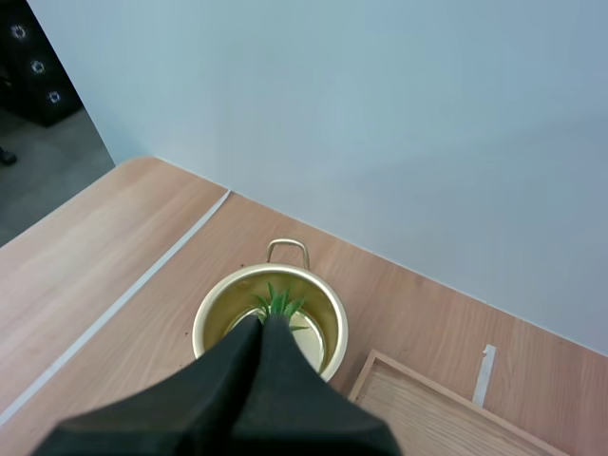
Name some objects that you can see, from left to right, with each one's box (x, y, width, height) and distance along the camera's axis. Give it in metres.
gold metal pot: [192, 238, 156, 143], 0.448 m
wooden tray: [350, 351, 217, 105], 0.397 m

